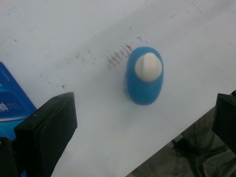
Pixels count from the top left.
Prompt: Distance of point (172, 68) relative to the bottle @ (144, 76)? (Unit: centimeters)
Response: 21.7 centimeters

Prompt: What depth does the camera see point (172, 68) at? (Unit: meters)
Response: 0.380 meters

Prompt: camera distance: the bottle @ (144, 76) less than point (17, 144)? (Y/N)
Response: N

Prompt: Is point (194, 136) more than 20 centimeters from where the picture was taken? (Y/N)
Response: Y

